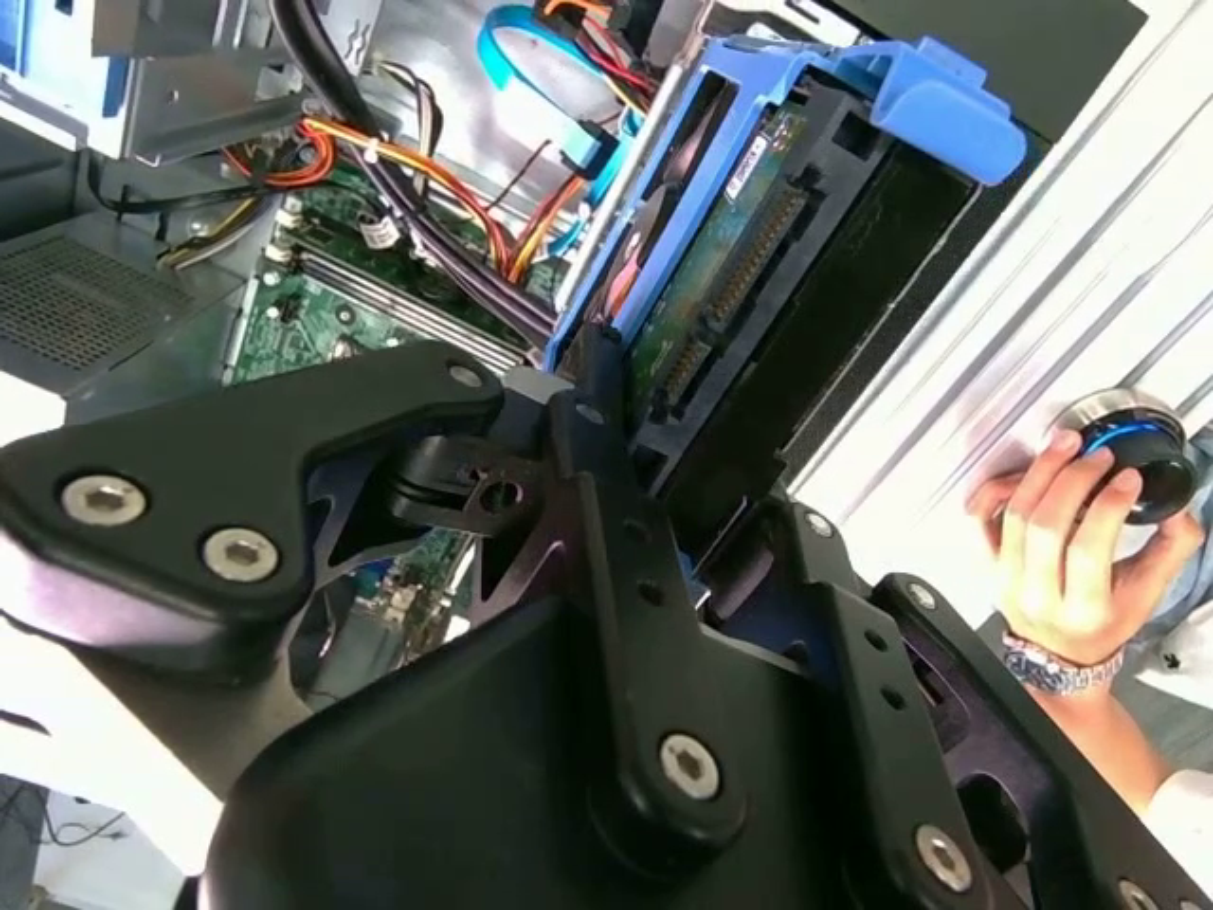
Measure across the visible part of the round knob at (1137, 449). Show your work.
Real size ~ 7.6 cm
Edges: (1095, 392), (1181, 508)
Size in pixels = sqrt((1181 - 1095)**2 + (508 - 392)**2) = 144 px
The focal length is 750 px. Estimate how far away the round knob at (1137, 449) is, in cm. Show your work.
Depth = focal length * real size / size in pixels = 750 * 7.6 / 144 = 39.6 cm
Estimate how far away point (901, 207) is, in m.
0.102
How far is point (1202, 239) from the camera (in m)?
0.384
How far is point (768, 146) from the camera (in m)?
0.116
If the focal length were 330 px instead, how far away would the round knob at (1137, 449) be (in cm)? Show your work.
Depth = focal length * real size / size in pixels = 330 * 7.6 / 144 = 17.4 cm
